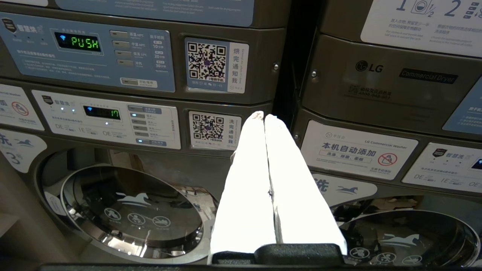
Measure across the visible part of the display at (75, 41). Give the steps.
True size ≈ 6.7 cm
Edge pixels: (57, 39), (99, 44)
Apparent size = sqrt((99 - 57)^2 + (44 - 39)^2) = 42 px
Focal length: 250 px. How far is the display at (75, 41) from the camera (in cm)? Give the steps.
Distance = focal length * true size / apparent size = 250 * 6.7 / 42 = 39.9 cm
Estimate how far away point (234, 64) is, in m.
0.382
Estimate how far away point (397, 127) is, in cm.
40.5
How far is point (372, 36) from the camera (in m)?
0.327
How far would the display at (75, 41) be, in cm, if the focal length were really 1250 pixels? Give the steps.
Distance = focal length * true size / apparent size = 1250 * 6.7 / 42 = 199.4 cm
